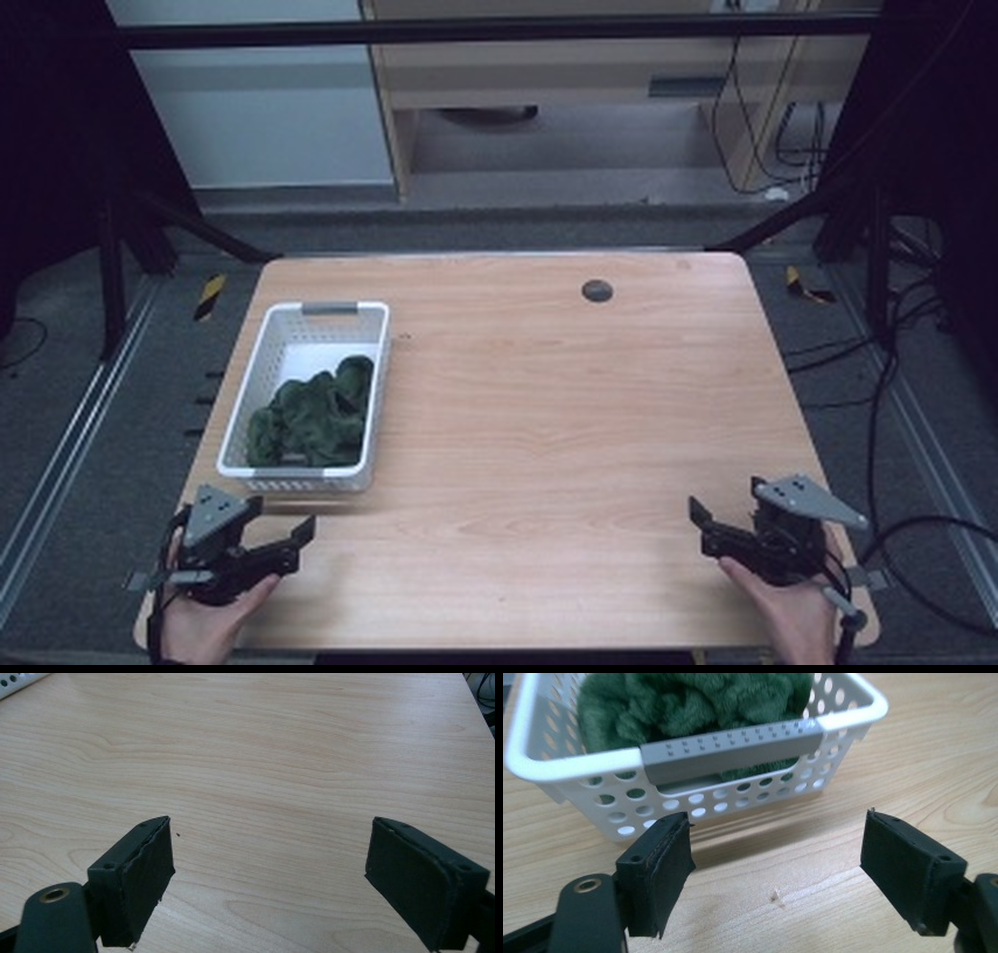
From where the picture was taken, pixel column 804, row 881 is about 15.2 centimeters away.
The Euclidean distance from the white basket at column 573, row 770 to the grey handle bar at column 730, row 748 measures 5.9 centimeters.
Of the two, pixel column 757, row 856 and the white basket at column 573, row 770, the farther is pixel column 757, row 856.
